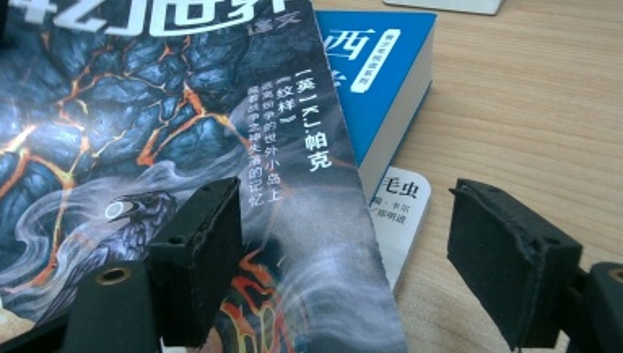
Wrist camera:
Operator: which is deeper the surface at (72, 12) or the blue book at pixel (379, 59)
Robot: surface at (72, 12)
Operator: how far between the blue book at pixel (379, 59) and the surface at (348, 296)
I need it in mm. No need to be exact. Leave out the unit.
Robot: 113
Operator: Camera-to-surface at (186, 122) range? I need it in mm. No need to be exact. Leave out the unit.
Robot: 138
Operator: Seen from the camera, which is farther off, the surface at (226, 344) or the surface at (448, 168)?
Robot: surface at (448, 168)
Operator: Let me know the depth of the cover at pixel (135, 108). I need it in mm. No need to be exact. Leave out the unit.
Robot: 154
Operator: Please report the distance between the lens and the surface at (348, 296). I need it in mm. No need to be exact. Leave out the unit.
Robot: 75
